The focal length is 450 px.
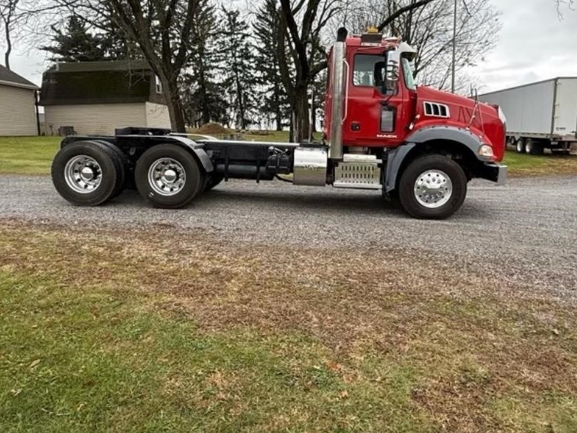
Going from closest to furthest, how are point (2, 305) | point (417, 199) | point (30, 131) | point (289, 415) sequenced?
point (289, 415), point (2, 305), point (417, 199), point (30, 131)

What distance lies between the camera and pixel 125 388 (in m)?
2.41

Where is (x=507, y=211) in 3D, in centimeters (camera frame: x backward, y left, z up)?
(-772, -369, 9)

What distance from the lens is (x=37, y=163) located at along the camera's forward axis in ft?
45.4

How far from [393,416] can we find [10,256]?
3874mm

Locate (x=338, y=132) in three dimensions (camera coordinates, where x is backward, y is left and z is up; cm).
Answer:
(-719, -79, 133)

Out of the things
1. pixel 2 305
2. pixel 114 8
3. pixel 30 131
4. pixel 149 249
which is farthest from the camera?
pixel 30 131

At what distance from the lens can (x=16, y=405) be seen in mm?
2235

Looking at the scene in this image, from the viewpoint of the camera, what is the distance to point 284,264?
4.50m

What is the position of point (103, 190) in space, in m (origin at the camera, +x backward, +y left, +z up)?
(-7.22, 2.97, 0.42)

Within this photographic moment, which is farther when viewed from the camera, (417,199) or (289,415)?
(417,199)

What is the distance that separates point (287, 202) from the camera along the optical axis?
27.3ft

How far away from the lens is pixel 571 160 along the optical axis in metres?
18.7

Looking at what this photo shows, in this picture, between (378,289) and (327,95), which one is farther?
(327,95)

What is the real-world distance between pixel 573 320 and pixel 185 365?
2800 millimetres

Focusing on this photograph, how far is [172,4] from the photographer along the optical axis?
641 inches

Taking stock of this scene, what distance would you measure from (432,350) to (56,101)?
39.0 m

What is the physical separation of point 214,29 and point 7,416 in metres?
32.1

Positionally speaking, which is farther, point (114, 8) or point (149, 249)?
point (114, 8)

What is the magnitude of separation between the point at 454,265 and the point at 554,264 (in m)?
1.07

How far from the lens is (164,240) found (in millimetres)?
5289

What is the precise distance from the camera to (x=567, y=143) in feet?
65.2

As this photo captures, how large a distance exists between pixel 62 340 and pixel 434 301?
107 inches
